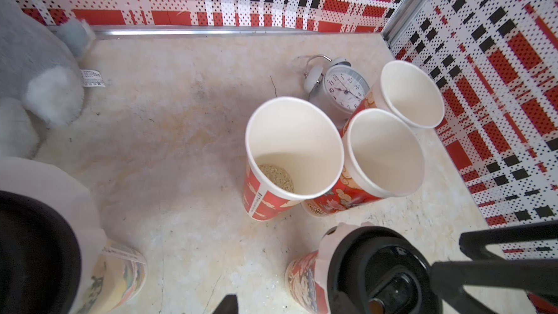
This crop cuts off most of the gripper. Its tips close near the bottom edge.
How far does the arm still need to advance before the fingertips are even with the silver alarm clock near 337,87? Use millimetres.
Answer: around 363mm
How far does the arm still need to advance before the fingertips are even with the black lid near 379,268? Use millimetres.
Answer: around 44mm
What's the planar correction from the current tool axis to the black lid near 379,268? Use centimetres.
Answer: 6.6cm to the right, 2.7cm down
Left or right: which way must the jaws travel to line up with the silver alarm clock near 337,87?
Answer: right
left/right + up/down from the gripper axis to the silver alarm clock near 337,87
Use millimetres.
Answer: 101mm to the right, 62mm up
